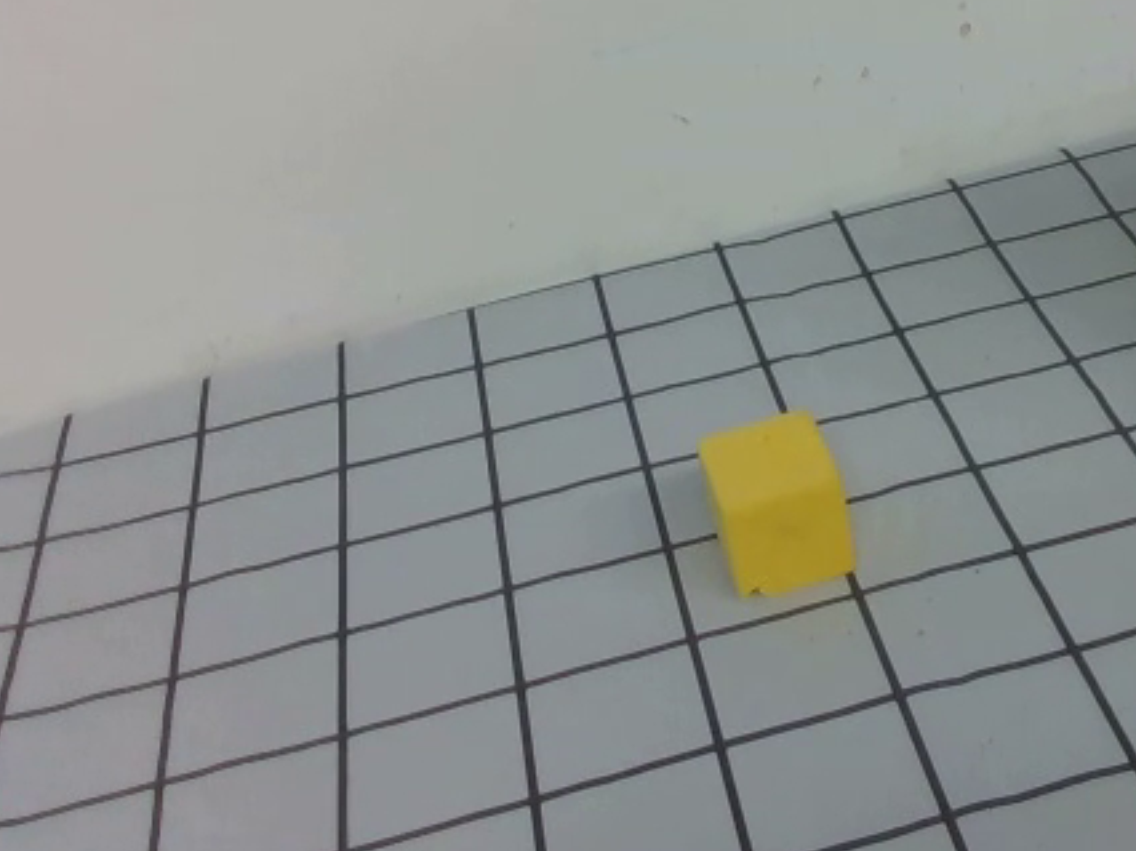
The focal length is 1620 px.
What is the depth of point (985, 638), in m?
0.44
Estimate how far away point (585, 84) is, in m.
0.60
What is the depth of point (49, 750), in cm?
45.5
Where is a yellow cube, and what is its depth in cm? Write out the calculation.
Position in the image: (777, 492)
Endpoints: (756, 422), (802, 586)
Apparent size = √((802 − 756)² + (586 − 422)²) = 170 px
Actual size ≈ 4.9 cm
Distance = focal length × actual size / apparent size = 1620 × 4.9 / 170 = 46.7 cm
